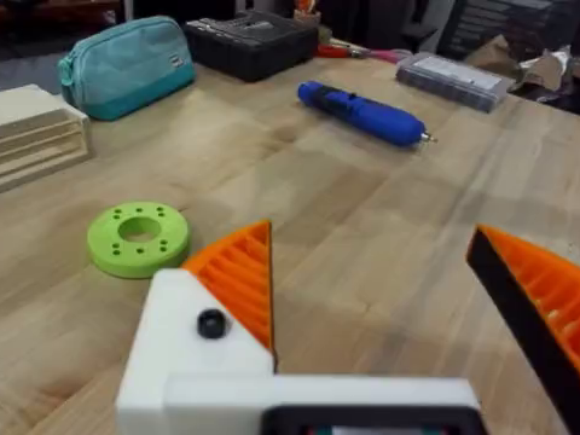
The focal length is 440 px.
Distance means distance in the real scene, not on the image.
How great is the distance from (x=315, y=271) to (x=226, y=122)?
30.7 cm

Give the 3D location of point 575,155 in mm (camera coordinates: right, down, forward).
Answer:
(440, -96, 700)

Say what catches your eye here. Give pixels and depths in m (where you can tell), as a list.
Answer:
- screwdriver [361, 114]: 0.640 m
- green ring disc [138, 237]

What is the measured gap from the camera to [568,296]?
163 mm

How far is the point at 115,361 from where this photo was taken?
0.305 m

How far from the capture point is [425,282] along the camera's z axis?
0.420 meters

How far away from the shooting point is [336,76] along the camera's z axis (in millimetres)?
841

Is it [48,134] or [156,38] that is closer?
[48,134]

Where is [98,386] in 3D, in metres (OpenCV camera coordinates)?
(-0.129, 0.113, 0.289)

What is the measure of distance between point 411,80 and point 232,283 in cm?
79.3

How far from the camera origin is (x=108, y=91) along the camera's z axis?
56.4 cm

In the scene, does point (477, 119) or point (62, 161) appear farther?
point (477, 119)

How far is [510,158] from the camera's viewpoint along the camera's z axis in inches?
26.00

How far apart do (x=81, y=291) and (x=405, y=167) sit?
1.393ft

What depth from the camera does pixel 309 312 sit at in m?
0.369

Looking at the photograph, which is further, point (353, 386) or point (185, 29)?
point (185, 29)

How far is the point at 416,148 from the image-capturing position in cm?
64.6

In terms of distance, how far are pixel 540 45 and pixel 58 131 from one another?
1.625 meters
